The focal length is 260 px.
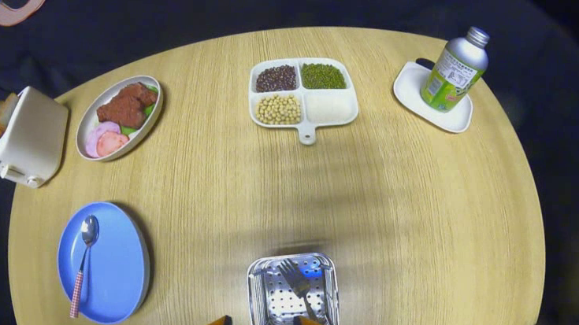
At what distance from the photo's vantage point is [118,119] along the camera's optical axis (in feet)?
1.232

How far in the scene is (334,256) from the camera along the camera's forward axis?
0.873 feet

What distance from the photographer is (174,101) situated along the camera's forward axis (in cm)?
40.6

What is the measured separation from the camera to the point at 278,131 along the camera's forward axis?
0.349m

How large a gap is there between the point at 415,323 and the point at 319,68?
0.424 m

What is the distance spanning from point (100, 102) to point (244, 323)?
52.2 centimetres

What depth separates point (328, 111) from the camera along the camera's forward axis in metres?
0.345

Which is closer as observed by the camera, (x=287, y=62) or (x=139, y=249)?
(x=139, y=249)

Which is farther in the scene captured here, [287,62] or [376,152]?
[287,62]

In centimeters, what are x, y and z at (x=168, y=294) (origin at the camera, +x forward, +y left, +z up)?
(26.2, 15.6, -18.8)

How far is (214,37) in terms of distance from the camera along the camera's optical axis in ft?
1.833

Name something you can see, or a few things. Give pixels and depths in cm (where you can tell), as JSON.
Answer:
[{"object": "metal bottle", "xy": [454, 69]}, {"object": "white toaster", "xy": [28, 138]}, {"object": "white coaster", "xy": [413, 90], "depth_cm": 36.1}]

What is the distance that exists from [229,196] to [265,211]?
52 mm

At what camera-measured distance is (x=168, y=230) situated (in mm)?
301

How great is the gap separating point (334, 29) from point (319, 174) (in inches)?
14.80

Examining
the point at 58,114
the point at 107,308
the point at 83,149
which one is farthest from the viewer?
the point at 58,114

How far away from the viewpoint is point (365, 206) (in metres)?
0.288

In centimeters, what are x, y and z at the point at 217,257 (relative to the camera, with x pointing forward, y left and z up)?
(27.9, 8.5, -12.8)
